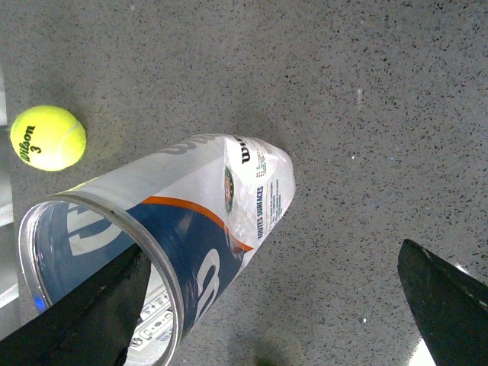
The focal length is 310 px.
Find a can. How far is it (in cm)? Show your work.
Position in the image: (200, 201)
Edge pixels: (94, 178), (228, 284)
Apparent size = √((228 - 94)² + (284 - 178)²) = 171 px
Real size ≈ 7.3 cm
Depth = focal length × real size / apparent size = 310 × 7.3 / 171 = 13.2 cm
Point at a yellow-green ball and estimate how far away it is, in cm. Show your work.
Position in the image: (48, 137)
Edge pixels: (33, 107), (63, 168)
Apparent size = √((63 - 33)² + (168 - 107)²) = 68 px
Real size ≈ 6.8 cm
Depth = focal length × real size / apparent size = 310 × 6.8 / 68 = 31.0 cm
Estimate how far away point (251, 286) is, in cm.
33.6
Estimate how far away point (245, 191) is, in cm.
17.8
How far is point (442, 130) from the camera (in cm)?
24.6
